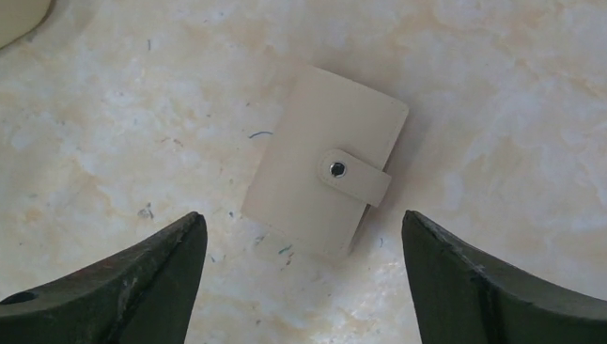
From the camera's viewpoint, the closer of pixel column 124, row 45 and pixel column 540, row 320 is pixel column 540, row 320.
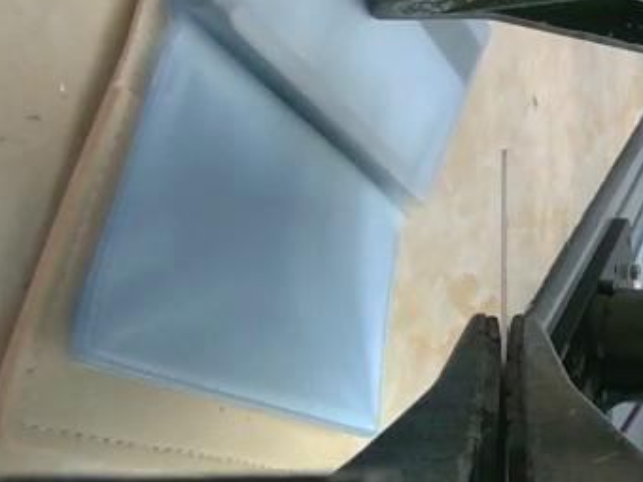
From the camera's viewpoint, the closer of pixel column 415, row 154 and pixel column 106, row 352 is pixel column 106, row 352.
